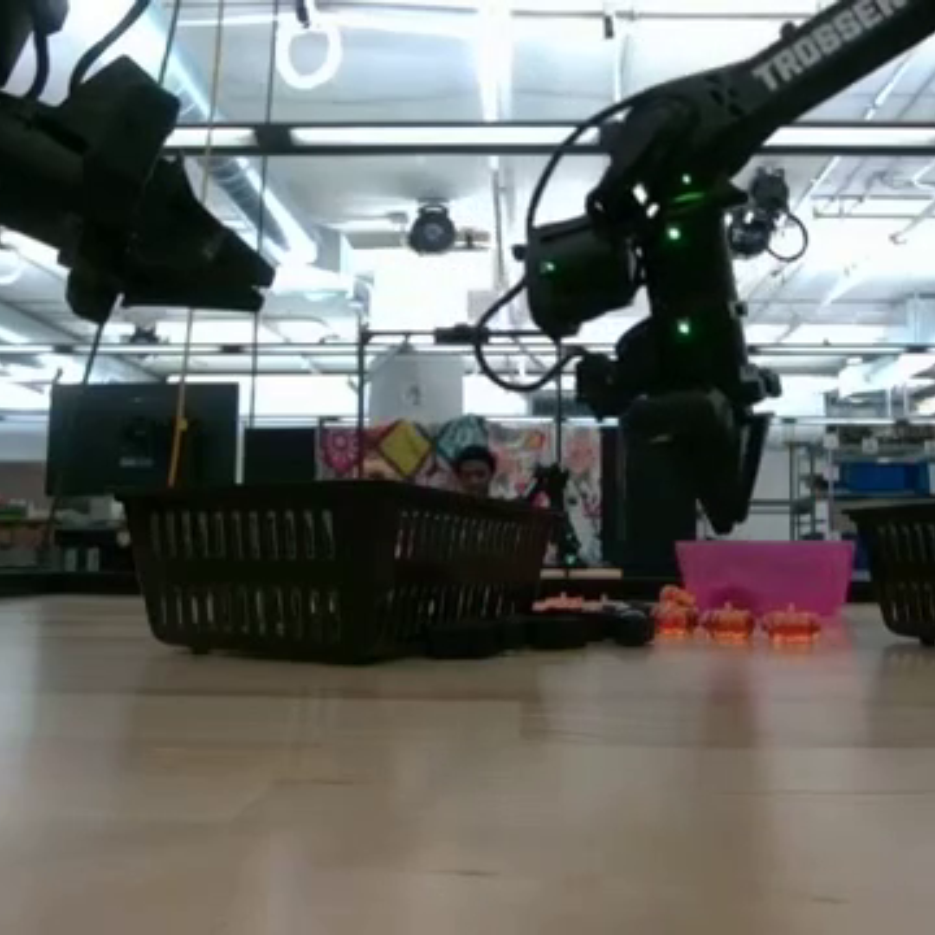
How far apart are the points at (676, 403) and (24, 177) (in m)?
0.354
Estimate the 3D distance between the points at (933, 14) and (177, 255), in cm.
45.5
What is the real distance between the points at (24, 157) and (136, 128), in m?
0.079
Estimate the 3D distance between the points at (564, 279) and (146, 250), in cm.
25.2
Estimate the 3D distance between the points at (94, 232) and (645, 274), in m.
0.327
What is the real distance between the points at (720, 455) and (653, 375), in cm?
6.7
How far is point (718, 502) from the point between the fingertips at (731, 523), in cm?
3.2
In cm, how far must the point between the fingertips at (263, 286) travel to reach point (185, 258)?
6.0
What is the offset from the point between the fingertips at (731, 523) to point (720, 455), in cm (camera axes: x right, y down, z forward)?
-1.6, -4.4, -3.7
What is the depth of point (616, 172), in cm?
52.9
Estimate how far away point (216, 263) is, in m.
0.458
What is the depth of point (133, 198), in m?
0.382
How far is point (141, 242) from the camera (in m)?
0.420
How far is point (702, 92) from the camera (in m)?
0.525
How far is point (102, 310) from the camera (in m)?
0.508
